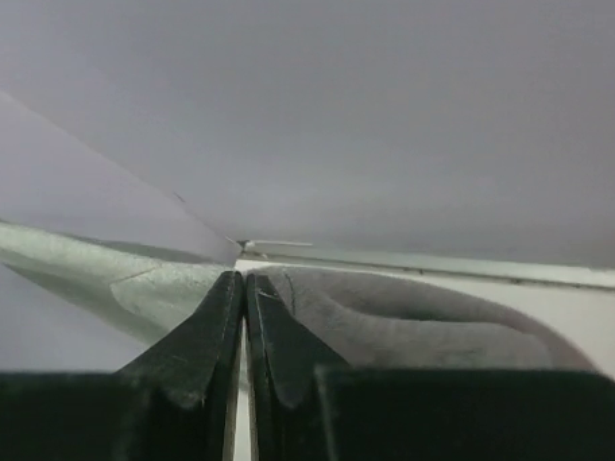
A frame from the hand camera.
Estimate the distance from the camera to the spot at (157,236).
96.0 centimetres
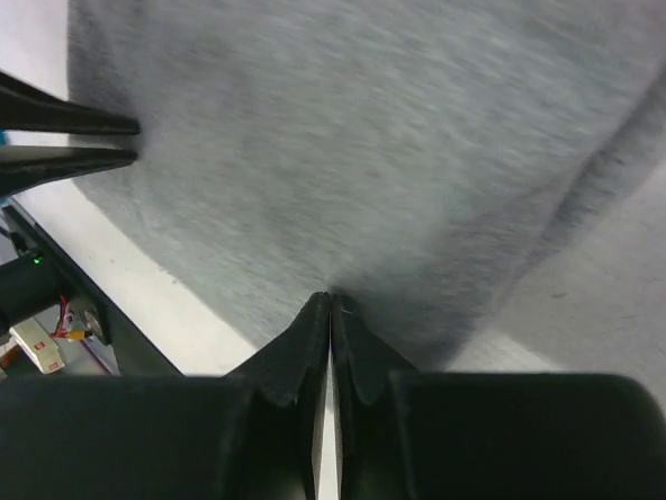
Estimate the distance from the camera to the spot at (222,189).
18.8 centimetres
